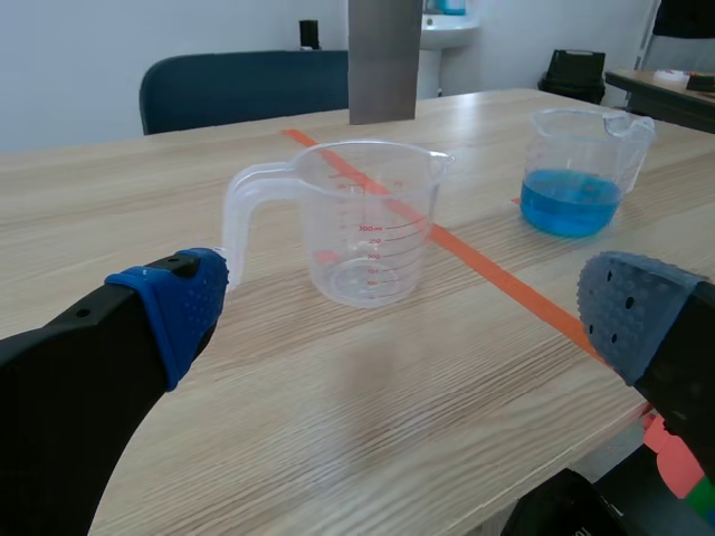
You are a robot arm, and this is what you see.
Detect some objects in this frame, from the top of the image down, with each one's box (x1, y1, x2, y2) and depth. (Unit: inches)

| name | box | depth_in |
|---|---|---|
| white sink | [420, 15, 478, 50] | 86.6 |
| dark blue chair | [140, 50, 349, 134] | 25.9 |
| black trash bin | [538, 50, 606, 104] | 94.7 |
| clear plastic measuring cup | [521, 108, 655, 237] | 12.9 |
| orange tape strip | [283, 130, 606, 364] | 12.0 |
| clear plastic measuring cup | [223, 141, 454, 308] | 9.2 |

